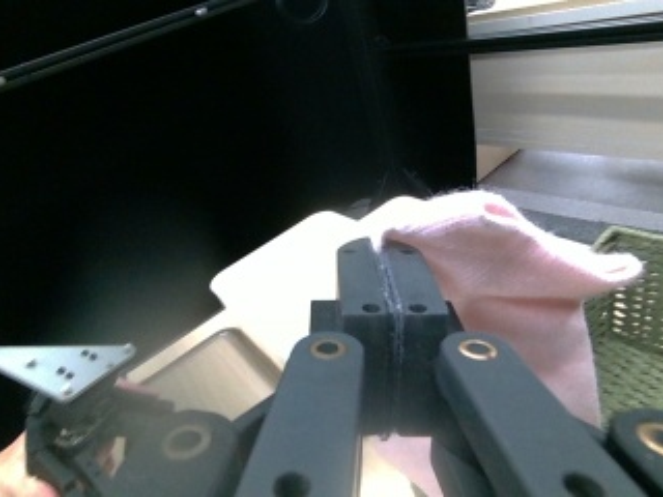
What's the depth of point [610, 197] in this frame?
Options: 1655 mm | 3282 mm | 835 mm | 421 mm
-> 1655 mm
What's the z-distance of point [384, 429] from the camera?
Options: 138 mm | 85 mm
-> 85 mm
Point [661, 83] is how far from the camera?
Options: 1238 mm | 792 mm
-> 1238 mm
How much distance lies between point [94, 429] and point [11, 245], point to point?
Options: 608 mm | 1836 mm | 1056 mm
-> 1056 mm
depth of point [332, 181]
Options: 1008 mm | 595 mm | 1708 mm | 2894 mm
-> 1708 mm
Is it point [94, 429] or point [40, 201] that's closer to the camera?
Options: point [40, 201] | point [94, 429]
-> point [94, 429]
Point [11, 245] is how far from the camera?
Options: 140 mm | 573 mm | 284 mm | 1159 mm
-> 1159 mm
